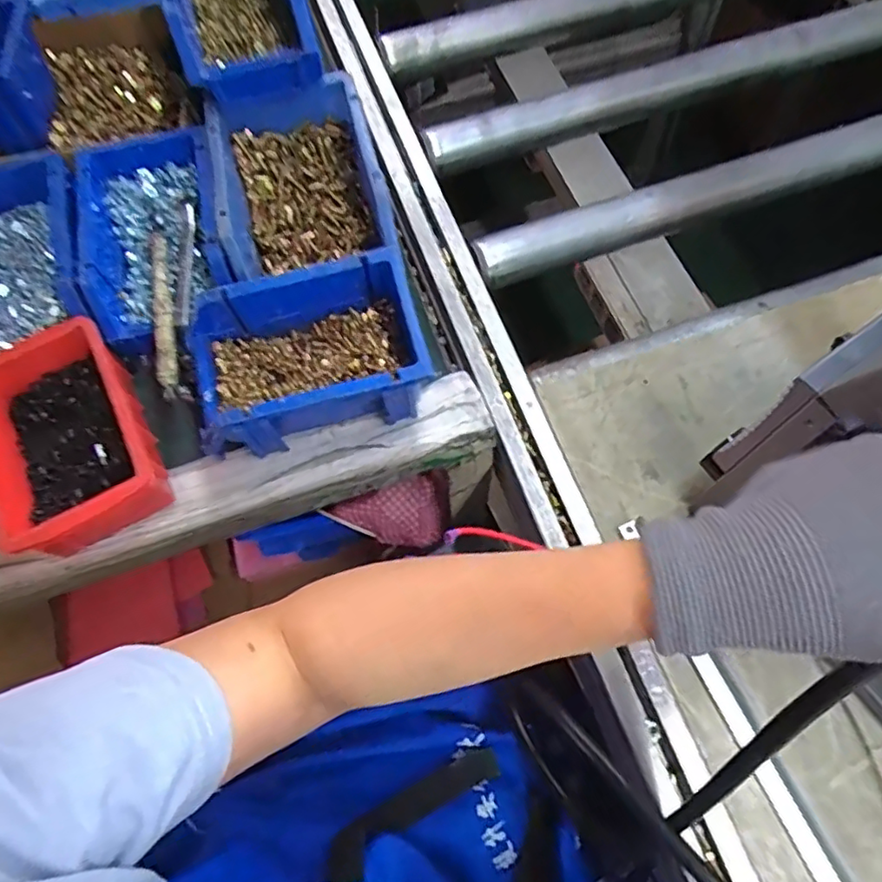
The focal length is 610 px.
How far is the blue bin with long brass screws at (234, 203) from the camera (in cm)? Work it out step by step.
Edges: (209, 104), (251, 280)
Actual span ≈ 14.1 cm
Span in the image = √((251 - 209)² + (280 - 104)²) = 181 px
Distance from the camera = focal length · actual span / span in the image = 610 · 14.1 / 181 = 47.5 cm
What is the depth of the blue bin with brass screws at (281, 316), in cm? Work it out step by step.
Edges: (196, 382), (421, 328)
Actual span ≈ 16.3 cm
Span in the image = √((421 - 196)² + (382 - 328)²) = 231 px
Distance from the camera = focal length · actual span / span in the image = 610 · 16.3 / 231 = 43.0 cm
